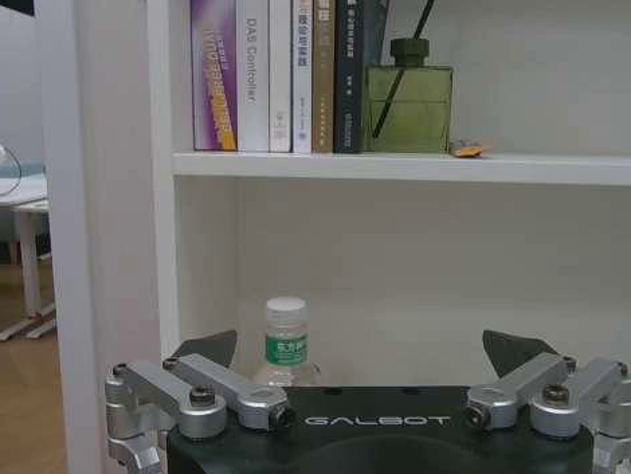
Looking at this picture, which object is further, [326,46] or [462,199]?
[462,199]

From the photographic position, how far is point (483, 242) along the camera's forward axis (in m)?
0.696

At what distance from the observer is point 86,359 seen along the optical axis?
2.555 ft

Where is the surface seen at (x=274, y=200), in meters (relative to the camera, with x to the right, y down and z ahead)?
(-0.054, -0.048, 0.706)

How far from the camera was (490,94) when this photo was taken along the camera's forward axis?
2.154ft

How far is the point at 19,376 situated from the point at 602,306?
8.147 feet

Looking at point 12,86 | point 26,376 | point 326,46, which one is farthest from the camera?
point 12,86

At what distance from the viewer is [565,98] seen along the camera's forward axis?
2.133 ft

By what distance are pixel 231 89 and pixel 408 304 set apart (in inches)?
14.95

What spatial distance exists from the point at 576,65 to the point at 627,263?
0.270m

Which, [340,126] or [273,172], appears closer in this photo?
[273,172]

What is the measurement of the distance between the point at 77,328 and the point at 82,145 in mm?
260

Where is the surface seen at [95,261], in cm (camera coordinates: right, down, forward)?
(-30.8, 3.4, 75.6)

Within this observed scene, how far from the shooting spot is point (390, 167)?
44.7cm

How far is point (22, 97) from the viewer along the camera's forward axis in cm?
424.6

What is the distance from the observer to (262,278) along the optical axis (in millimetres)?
729

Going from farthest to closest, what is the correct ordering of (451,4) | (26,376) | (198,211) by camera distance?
(26,376) > (451,4) > (198,211)

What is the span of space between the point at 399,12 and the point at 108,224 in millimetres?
481

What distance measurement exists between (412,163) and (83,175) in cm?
48.5

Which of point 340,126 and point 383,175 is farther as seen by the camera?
point 340,126

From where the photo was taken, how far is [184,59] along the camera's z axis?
484mm

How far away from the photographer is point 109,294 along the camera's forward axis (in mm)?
765

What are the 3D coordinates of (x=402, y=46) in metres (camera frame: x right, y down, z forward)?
(0.090, -0.197, 0.538)
